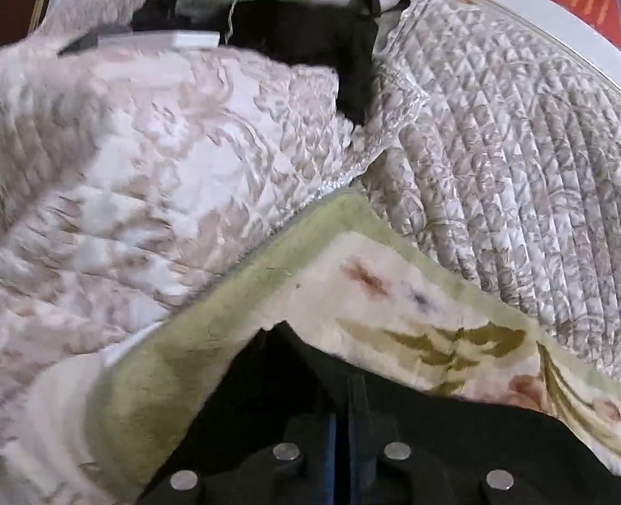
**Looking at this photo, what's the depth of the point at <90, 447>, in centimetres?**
Roughly 13 centimetres

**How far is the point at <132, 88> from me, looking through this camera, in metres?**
Roughly 0.19 metres

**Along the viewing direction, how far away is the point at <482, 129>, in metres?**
Roughly 0.46 metres

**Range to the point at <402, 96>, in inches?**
Roughly 18 inches

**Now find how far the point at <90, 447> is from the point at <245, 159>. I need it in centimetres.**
Roughly 23 centimetres

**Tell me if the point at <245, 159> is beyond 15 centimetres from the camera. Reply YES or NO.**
YES

